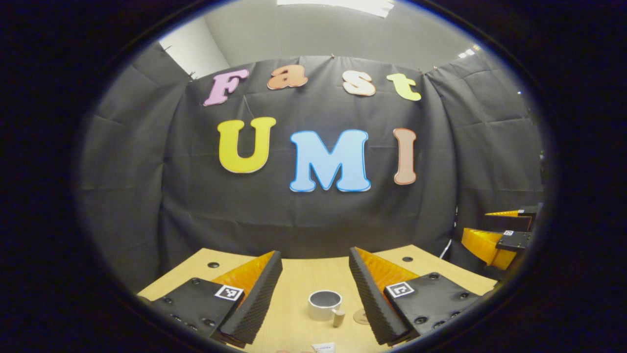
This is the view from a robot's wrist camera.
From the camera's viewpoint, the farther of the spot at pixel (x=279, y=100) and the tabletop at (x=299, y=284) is the spot at pixel (x=279, y=100).
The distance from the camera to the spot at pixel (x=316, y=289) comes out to 39.2 centimeters.
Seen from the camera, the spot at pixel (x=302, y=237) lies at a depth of 62.5 centimeters.
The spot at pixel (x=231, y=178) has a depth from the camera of 59.0 centimeters.
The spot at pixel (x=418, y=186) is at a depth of 63.6 centimeters.
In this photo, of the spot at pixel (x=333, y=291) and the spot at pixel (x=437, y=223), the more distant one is the spot at pixel (x=437, y=223).
